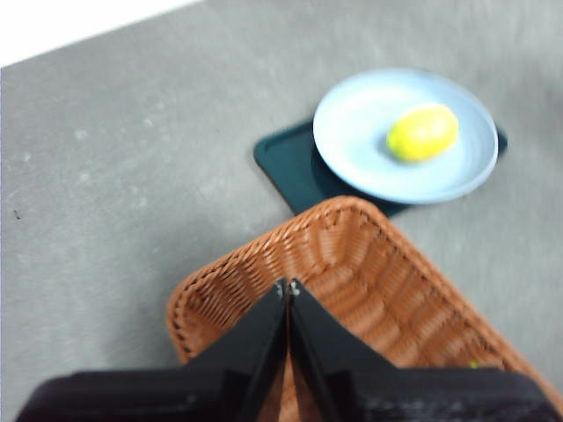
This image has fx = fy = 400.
Give me the depth of the plate at (353, 132). (Unit: centimetres) 49.2 centimeters, roughly.
Which has the larger depth value, the spot at (12, 367) or the spot at (111, 120)? Looks like the spot at (111, 120).
Measured from the camera, is the spot at (310, 80) farther than the spot at (432, 194)? yes
Check whether the spot at (255, 30) lies at a greater depth than the spot at (115, 102). yes
Camera-to-spot at (77, 91) range? (Unit: centimetres) The camera is 54.9 centimeters from the spot at (77, 91).
